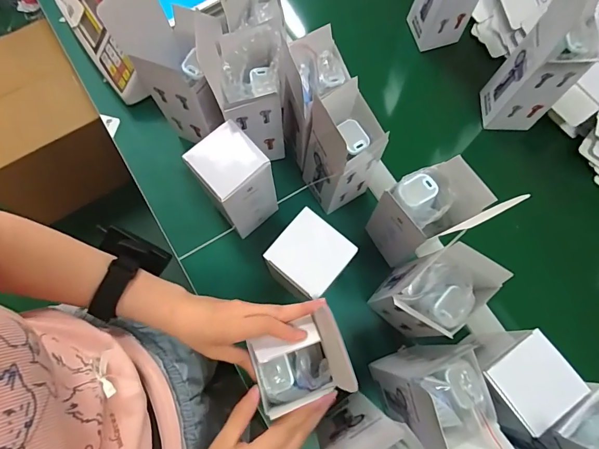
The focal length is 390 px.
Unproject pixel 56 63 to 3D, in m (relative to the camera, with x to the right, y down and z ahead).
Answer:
(-0.645, -0.427, 1.038)

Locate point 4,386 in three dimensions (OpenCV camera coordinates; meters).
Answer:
(-0.146, 0.081, 0.194)

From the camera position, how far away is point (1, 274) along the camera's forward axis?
33.1 cm

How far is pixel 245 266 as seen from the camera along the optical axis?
59.0 centimetres

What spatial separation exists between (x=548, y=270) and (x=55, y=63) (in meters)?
1.265

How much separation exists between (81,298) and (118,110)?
36.7 cm

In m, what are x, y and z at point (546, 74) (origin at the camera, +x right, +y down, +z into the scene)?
(0.315, -0.192, 0.498)

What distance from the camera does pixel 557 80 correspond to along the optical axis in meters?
0.513

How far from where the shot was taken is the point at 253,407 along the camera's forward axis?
14.00 inches

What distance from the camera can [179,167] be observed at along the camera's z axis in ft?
2.000

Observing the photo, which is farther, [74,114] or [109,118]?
[74,114]

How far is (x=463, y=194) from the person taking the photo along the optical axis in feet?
1.390

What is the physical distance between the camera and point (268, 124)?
0.502 metres

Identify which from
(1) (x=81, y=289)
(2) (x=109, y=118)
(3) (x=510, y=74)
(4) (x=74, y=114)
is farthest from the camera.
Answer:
(4) (x=74, y=114)

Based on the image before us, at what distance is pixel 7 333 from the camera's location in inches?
8.24

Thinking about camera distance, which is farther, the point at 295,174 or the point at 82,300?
the point at 295,174

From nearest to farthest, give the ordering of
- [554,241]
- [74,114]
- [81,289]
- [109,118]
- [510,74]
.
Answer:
[81,289]
[510,74]
[109,118]
[554,241]
[74,114]

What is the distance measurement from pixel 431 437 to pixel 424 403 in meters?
0.029

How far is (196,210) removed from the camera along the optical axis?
591 mm

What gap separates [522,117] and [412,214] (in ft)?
1.046

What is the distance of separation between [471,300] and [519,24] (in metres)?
0.502

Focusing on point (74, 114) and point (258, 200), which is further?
point (74, 114)

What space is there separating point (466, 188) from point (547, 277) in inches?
17.83
